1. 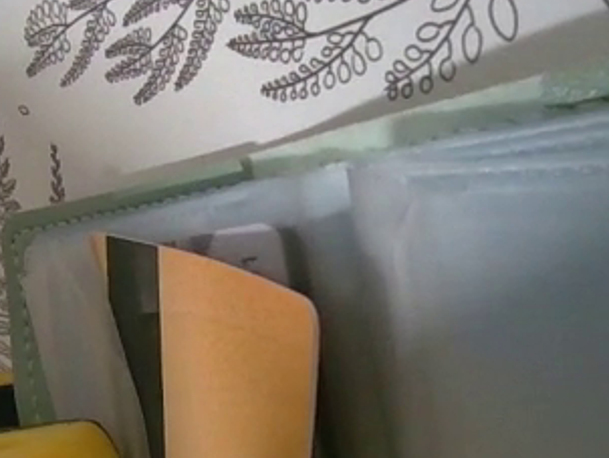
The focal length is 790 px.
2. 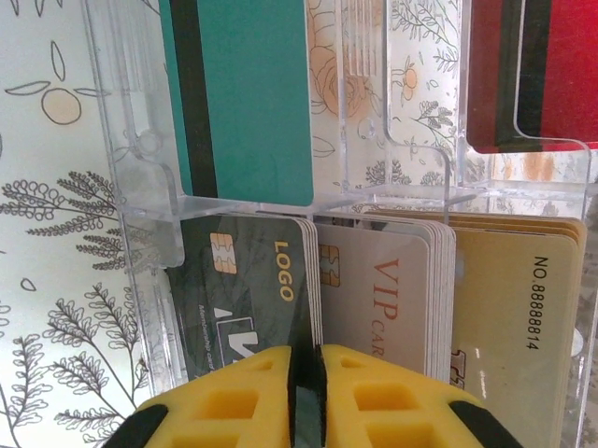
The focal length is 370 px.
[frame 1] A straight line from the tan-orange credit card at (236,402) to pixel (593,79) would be 5.1 cm long.
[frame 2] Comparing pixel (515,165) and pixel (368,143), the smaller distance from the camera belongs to pixel (368,143).
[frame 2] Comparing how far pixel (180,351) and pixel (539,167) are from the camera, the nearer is pixel (180,351).
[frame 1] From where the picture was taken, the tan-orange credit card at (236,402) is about 9.1 cm away.
